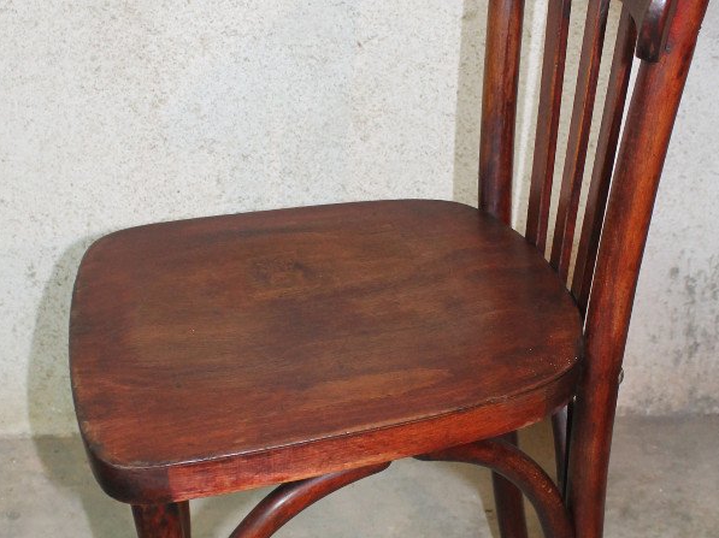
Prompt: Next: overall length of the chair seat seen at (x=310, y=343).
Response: 430 mm

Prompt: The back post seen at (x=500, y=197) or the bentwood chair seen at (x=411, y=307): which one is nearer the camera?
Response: The bentwood chair

